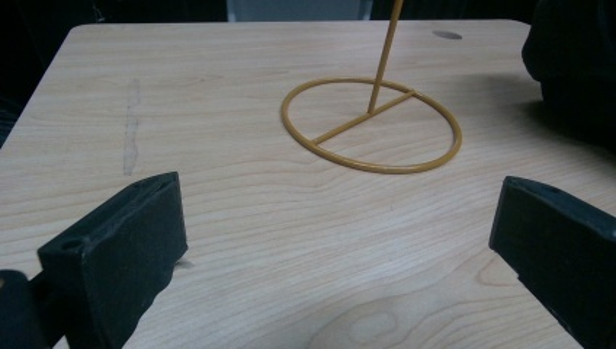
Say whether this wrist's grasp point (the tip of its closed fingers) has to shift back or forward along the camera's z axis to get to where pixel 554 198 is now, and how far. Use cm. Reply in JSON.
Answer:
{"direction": "back", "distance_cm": 3.9}

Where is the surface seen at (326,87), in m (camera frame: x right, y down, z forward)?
(0.019, -0.091, 0.330)

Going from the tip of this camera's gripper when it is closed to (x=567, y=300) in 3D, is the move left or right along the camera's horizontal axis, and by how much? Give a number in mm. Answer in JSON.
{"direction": "right", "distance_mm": 48}

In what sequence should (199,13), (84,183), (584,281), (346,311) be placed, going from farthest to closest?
(199,13) > (84,183) > (346,311) > (584,281)

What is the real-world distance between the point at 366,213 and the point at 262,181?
2.82 inches

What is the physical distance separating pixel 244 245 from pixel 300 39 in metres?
0.360

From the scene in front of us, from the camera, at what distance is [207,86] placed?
0.314 meters

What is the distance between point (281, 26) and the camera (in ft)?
1.598

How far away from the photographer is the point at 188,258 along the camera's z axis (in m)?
0.162

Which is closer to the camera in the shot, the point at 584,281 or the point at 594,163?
the point at 584,281

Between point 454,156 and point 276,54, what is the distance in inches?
9.97

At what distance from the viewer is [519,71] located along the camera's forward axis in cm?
42.0

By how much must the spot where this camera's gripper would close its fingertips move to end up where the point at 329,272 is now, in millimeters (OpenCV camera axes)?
(1, 43, 48)

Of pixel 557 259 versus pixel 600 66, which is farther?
pixel 600 66

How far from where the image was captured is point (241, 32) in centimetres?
45.2

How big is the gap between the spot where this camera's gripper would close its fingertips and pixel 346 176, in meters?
0.110

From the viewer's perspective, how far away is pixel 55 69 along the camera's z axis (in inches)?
12.49

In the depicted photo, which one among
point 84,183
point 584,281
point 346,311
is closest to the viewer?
point 584,281

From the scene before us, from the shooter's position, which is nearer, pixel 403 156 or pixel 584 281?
pixel 584 281

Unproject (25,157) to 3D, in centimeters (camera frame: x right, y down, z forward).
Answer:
(-19.1, -1.2, 21.1)

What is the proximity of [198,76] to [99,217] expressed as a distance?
297mm

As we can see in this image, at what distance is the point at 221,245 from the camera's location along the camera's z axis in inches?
6.68

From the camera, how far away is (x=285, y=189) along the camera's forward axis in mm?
207

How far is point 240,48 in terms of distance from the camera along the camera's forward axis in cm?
40.2

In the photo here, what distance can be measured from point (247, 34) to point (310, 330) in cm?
41.8

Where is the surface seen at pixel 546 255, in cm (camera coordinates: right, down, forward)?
(5.7, 1.9, 7.4)

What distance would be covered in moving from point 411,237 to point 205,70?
27.7cm
